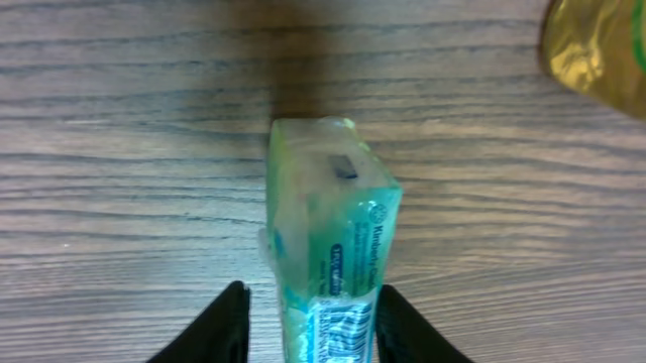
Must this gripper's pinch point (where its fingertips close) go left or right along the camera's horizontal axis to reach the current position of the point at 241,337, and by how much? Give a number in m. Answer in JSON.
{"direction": "left", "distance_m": 0.019}

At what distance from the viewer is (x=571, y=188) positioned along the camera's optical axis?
0.14m

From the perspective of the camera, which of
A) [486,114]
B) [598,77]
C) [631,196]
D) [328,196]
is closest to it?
[328,196]

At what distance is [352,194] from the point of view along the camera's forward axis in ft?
0.22

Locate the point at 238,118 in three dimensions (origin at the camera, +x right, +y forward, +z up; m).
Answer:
(-0.027, 0.107, 0.020)

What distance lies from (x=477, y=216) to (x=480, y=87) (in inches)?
2.18

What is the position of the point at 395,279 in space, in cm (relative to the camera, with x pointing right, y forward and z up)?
(3.4, 15.0, -4.6)

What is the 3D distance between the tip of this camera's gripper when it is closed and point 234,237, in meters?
0.05

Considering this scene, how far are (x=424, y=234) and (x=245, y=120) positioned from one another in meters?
0.09

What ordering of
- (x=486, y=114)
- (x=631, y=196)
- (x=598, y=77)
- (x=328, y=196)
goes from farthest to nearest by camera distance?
(x=631, y=196) > (x=486, y=114) > (x=598, y=77) > (x=328, y=196)

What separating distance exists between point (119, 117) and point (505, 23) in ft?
0.41

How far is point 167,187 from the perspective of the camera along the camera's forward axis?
0.12m

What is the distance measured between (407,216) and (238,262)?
2.83 inches

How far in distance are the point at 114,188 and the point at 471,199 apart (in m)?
0.14

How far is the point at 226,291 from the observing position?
81 mm

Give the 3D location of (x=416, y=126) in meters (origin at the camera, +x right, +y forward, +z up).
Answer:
(0.034, 0.116, 0.019)

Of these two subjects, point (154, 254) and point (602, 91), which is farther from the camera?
point (154, 254)

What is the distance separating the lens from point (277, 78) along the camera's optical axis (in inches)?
4.06

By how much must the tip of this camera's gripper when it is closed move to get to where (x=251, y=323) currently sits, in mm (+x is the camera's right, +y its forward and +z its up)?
(-32, 58, -32)

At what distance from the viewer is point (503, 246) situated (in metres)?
0.15

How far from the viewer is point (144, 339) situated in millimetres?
150

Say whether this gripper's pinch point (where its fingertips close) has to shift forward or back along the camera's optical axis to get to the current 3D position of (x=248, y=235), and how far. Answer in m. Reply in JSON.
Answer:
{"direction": "forward", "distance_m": 0.035}

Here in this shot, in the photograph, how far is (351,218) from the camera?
0.07 m

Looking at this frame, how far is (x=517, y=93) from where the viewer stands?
11.5 cm

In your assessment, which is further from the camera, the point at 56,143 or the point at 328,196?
the point at 56,143

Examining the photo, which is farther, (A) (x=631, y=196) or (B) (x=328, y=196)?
(A) (x=631, y=196)

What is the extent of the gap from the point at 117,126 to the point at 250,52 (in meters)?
0.05
